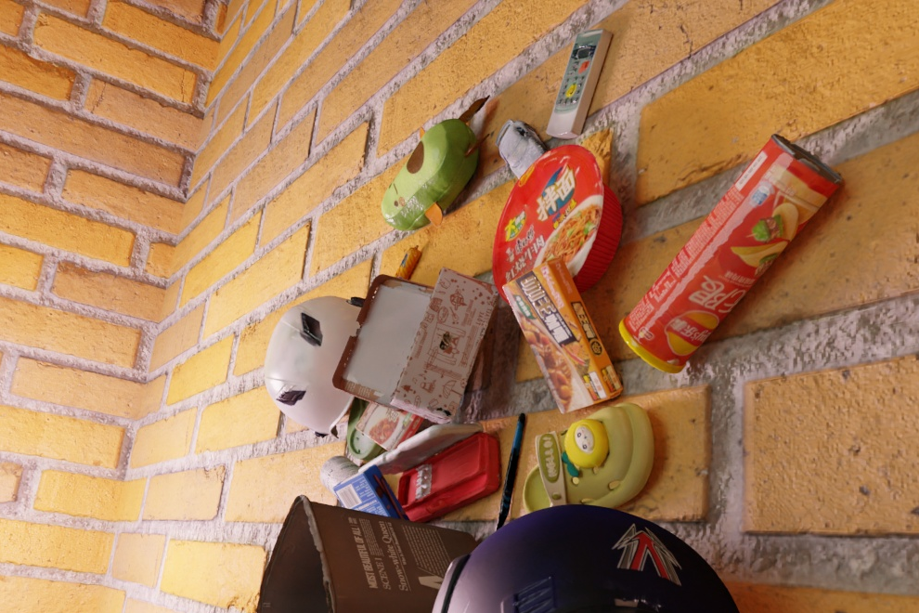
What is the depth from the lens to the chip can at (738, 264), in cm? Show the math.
Opposite edges: (811, 155), (643, 360)
True size across the line of sight ≈ 23.2 cm
Size in pixels = √((811 − 643)² + (360 − 155)²) = 265 px
Focal length ≈ 850 px
Distance from the camera = focal length × true size / size in pixels = 850 × 23.2 / 265 = 74.4 cm
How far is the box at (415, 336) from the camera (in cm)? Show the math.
Opposite edges: (443, 268), (395, 408)
True size across the line of sight ≈ 19.3 cm
Size in pixels = √((443 − 395)² + (408 − 268)²) = 148 px
Distance from the camera = focal length × true size / size in pixels = 850 × 19.3 / 148 = 110.8 cm
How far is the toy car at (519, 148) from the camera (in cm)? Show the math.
Opposite edges: (501, 126), (534, 161)
True size across the line of sight ≈ 6.3 cm
Size in pixels = √((534 − 501)² + (161 − 126)²) = 48 px
Distance from the camera = focal length × true size / size in pixels = 850 × 6.3 / 48 = 111.6 cm
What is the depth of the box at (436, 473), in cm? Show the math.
Opposite edges: (392, 488), (498, 440)
True size across the line of sight ≈ 14.6 cm
Size in pixels = √((498 − 392)² + (488 − 440)²) = 116 px
Distance from the camera = focal length × true size / size in pixels = 850 × 14.6 / 116 = 107.0 cm
